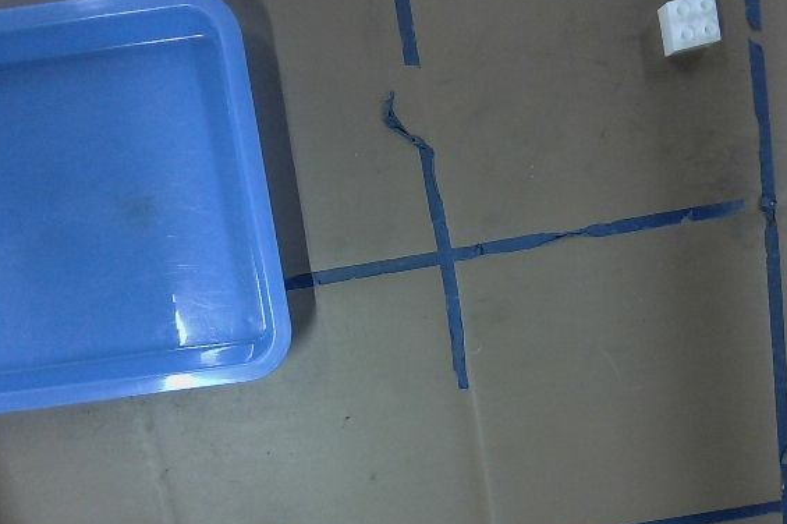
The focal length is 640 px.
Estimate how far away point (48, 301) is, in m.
0.47
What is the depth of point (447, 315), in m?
0.48
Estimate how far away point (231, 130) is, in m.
0.45
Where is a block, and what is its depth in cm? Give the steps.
Location: (688, 18)
Edge pixels: (662, 30), (717, 17)
Apparent size = √((717 − 662)² + (30 − 17)²) = 57 px
Physical size ≈ 3.6 cm
Depth = focal length × physical size ÷ apparent size = 640 × 3.6 ÷ 57 = 40.4 cm
